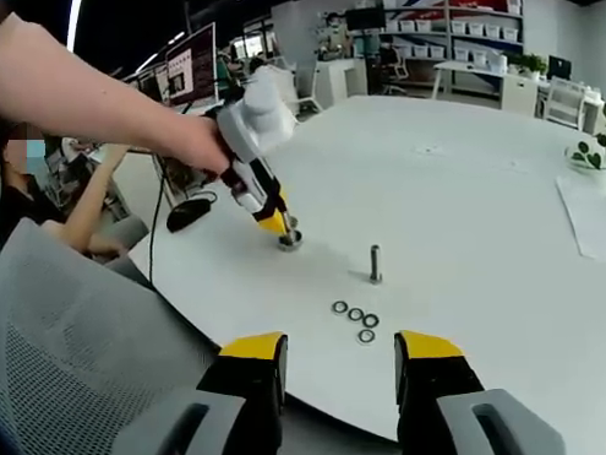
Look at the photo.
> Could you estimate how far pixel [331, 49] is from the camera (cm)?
approximately 458.3 cm
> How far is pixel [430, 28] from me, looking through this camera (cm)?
approximately 377.0 cm
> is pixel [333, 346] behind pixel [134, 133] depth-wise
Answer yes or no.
yes
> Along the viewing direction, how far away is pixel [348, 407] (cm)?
approximately 20.7 cm
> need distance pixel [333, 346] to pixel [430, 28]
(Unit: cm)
approximately 616.4 cm
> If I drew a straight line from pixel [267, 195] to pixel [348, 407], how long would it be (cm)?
approximately 26.4 cm
